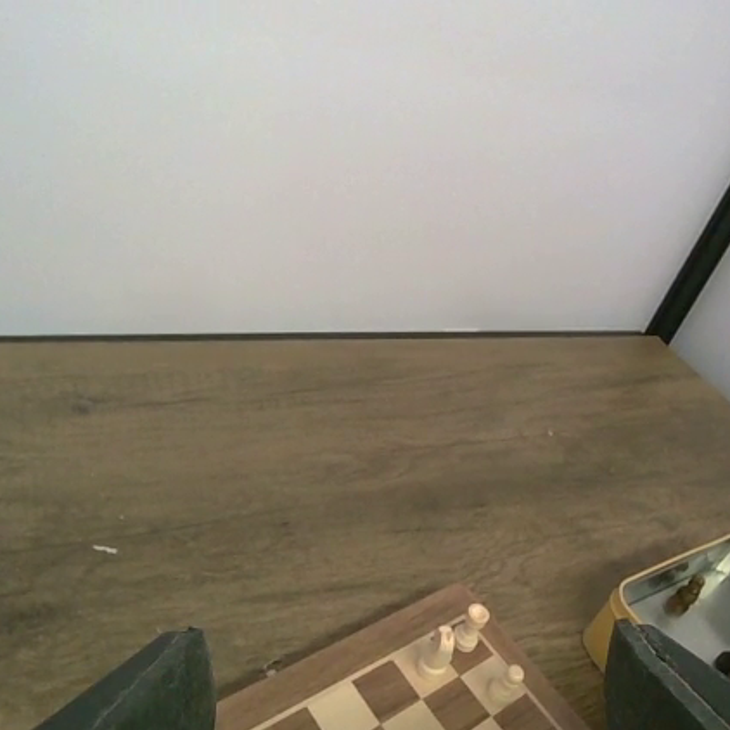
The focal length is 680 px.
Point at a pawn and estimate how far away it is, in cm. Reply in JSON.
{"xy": [478, 614], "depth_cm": 41.9}
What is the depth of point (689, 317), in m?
0.956
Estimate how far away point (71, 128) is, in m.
0.520
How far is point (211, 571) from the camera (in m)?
0.454
